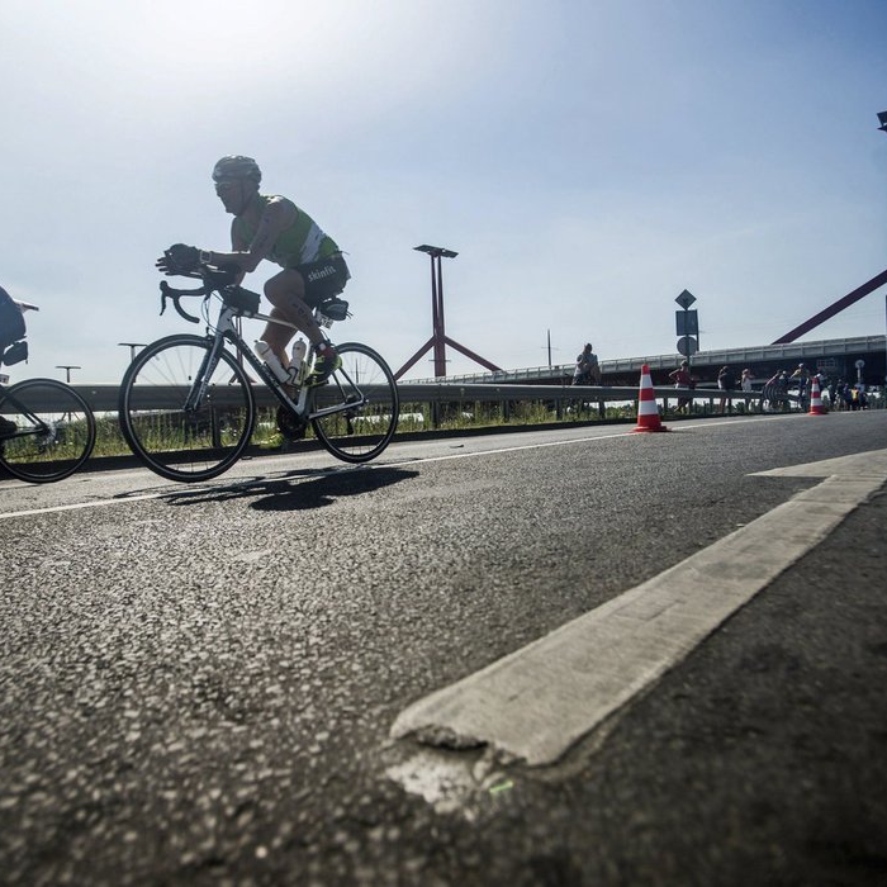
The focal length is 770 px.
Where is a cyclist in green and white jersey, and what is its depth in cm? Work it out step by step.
Pixel: (284, 250)
Edges: (226, 157), (335, 370)
Span in pixels = √((335 - 226)² + (370 - 157)²) = 239 px
True span ≈ 119.3 cm
Depth = focal length × true span / span in pixels = 770 × 119.3 / 239 = 384.4 cm
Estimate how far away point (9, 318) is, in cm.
424.7
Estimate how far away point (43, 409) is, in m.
4.323
